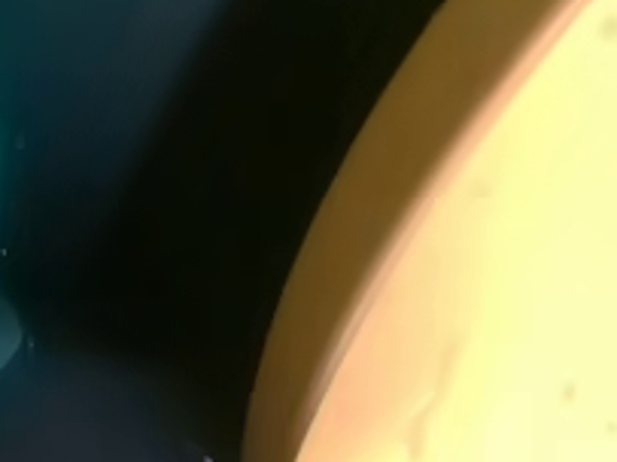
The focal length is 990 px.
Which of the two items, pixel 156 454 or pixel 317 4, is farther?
pixel 156 454

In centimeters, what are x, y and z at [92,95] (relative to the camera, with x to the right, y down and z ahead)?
(-1.9, -1.2, 8.5)

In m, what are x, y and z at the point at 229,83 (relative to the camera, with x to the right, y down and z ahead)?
(-0.007, -0.013, 0.088)

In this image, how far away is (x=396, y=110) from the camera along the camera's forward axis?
0.089m

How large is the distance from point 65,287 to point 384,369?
33 millimetres

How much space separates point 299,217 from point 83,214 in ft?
0.070

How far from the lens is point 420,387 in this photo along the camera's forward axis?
0.104 m

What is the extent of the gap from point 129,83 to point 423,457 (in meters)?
0.053

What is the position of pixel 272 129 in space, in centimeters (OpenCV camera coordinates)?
(-0.4, -1.0, 9.2)

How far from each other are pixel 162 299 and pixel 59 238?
13mm

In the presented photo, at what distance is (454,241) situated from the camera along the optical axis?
0.094m

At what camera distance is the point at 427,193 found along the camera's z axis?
0.088 m

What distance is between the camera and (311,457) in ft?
0.334

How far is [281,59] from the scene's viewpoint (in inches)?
3.48

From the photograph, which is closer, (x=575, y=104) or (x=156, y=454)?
(x=575, y=104)

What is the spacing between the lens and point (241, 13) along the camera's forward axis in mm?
85

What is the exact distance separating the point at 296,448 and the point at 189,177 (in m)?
0.027

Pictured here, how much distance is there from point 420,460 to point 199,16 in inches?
2.19

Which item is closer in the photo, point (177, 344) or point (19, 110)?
point (19, 110)

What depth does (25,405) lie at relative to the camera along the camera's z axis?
104 millimetres

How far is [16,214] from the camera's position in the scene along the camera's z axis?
0.090m
